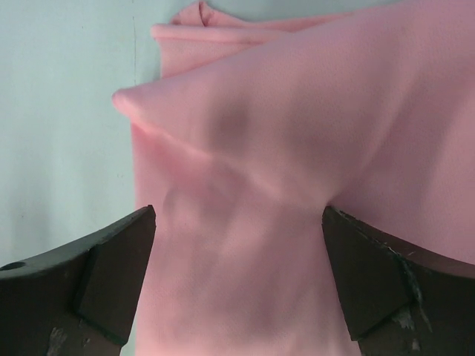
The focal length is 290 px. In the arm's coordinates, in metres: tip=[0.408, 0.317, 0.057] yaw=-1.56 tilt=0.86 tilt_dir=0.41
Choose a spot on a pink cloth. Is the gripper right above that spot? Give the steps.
Pink cloth: at (271, 122)
Where the gripper would land: (244, 210)
Offset right in the image: about 0.014 m
Offset up in the image: about 0.046 m
Image right, in the arm's axes = (cos(yaw), sin(yaw)) = (cos(-1.56), sin(-1.56)) = (0.011, -1.000)
Image up, in the arm's axes = (-sin(yaw), cos(yaw)) = (1.000, 0.011)
Move = offset right * image right + offset up * image up = 0.014 * (0.011, -1.000) + 0.046 * (1.000, 0.011) = (0.046, -0.013) m
Target = tip + move = (0.408, 0.317) + (0.046, -0.013) = (0.454, 0.304) m
Length of the move = sqrt(0.046^2 + (-0.013)^2) = 0.048 m
Lined up (within 0.02 m)? 0.048 >= 0.02, so no
